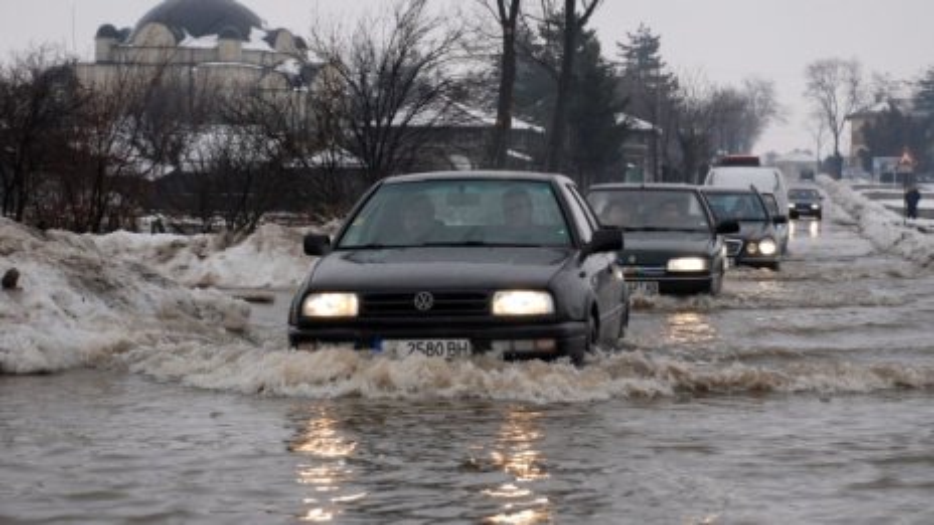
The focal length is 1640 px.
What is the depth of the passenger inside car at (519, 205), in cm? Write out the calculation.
Endpoints: (517, 187), (517, 227)
Real span ~ 26.3 cm
Span in the image = 227 - 187 = 40 px
Depth = focal length * real span / span in the image = 1640 * 26.3 / 40 = 1078.3 cm
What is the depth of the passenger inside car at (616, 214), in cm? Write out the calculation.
Endpoints: (598, 216), (629, 216)
Real span ~ 36.1 cm
Span in the image = 629 - 598 = 31 px
Depth = focal length * real span / span in the image = 1640 * 36.1 / 31 = 1909.8 cm
